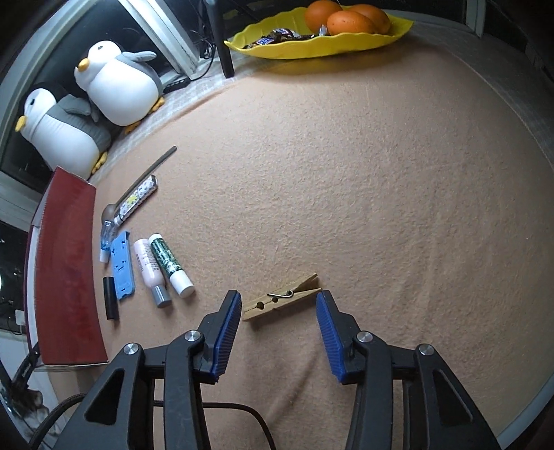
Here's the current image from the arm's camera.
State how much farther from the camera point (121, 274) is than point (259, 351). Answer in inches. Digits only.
2.2
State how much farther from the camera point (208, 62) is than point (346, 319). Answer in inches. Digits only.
8.5
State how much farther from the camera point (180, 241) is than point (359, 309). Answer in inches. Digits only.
2.2
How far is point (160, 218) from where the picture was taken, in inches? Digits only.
8.3
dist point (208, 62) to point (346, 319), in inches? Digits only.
19.1
